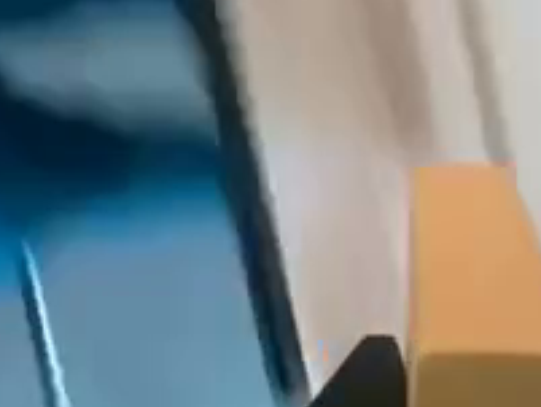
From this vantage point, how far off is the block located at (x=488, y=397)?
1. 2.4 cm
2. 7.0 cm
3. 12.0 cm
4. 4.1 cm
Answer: 2.
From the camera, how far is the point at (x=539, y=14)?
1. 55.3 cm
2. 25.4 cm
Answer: 2.
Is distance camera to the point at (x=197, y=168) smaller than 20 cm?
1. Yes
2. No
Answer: 2.
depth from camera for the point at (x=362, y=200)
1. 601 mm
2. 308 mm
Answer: 2.
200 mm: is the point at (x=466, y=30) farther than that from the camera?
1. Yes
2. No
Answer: 1.
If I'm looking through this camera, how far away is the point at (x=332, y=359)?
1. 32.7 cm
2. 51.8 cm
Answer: 1.
